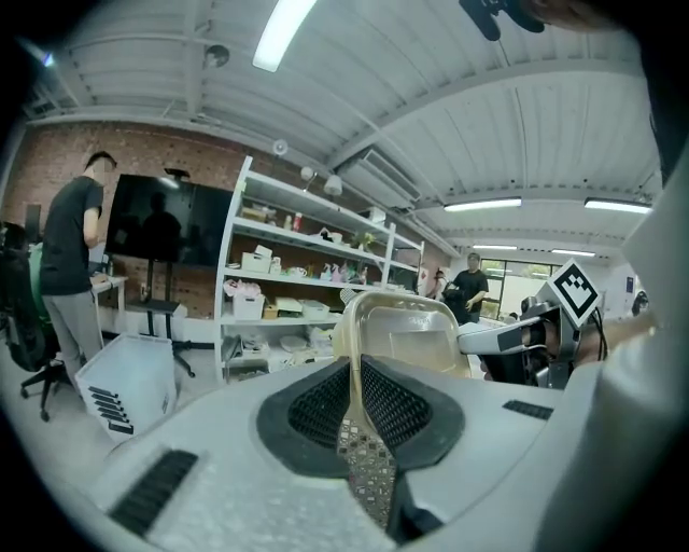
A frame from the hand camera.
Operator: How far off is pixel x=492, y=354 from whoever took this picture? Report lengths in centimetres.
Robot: about 13.4cm
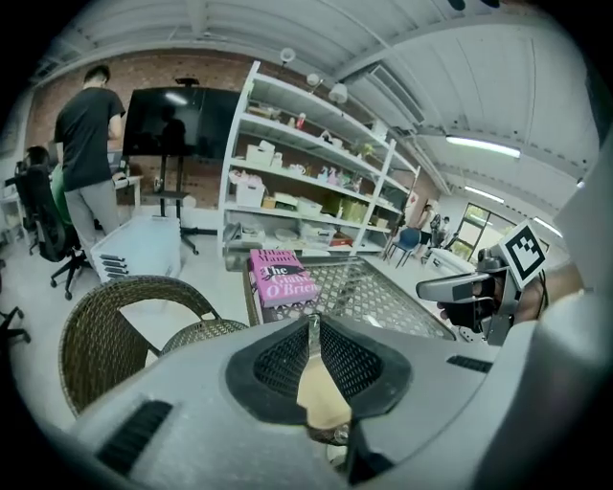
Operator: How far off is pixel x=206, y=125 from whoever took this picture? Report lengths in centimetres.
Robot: about 94.8cm
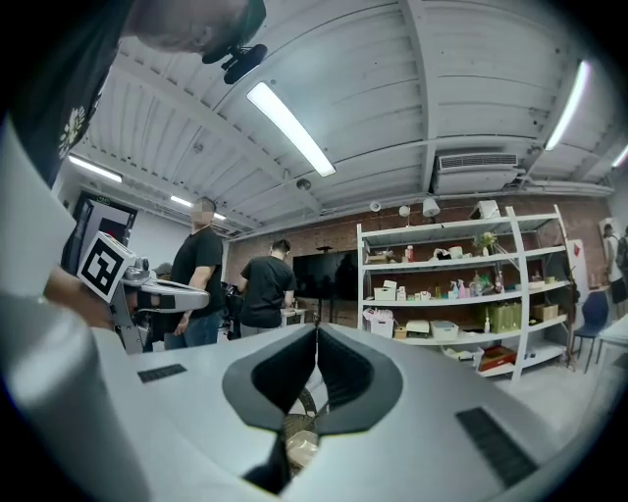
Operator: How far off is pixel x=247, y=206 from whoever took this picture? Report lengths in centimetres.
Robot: about 315.4cm
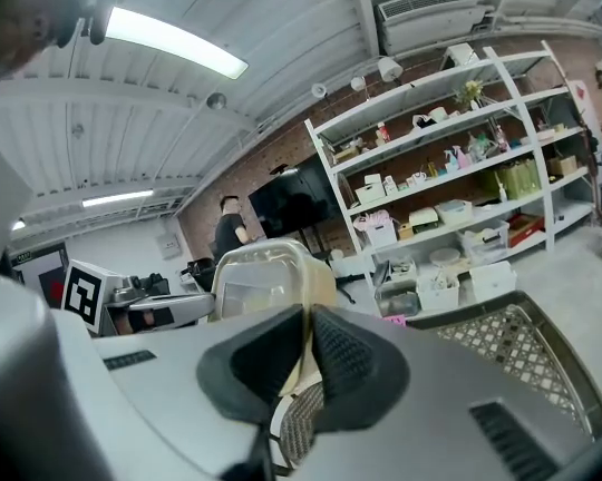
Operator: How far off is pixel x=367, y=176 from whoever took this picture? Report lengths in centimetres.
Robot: about 139.3cm
